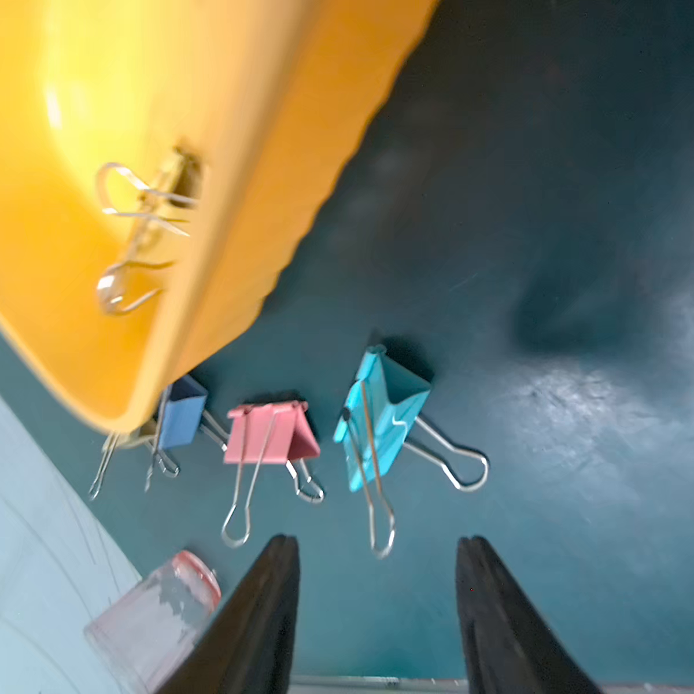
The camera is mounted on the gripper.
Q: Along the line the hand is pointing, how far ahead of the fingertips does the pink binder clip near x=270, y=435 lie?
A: The forward offset of the pink binder clip near x=270, y=435 from the gripper's fingertips along the gripper's axis is 86 millimeters.
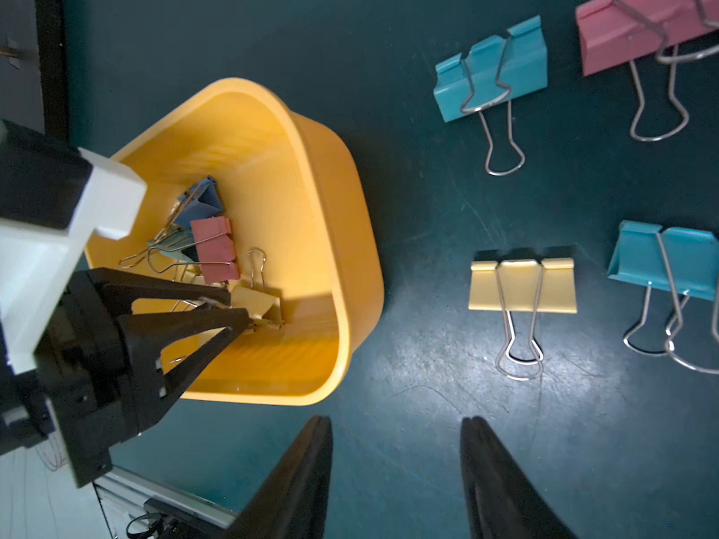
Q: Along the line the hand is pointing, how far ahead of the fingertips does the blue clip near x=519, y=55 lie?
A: The forward offset of the blue clip near x=519, y=55 from the gripper's fingertips along the gripper's axis is 102 millimeters.
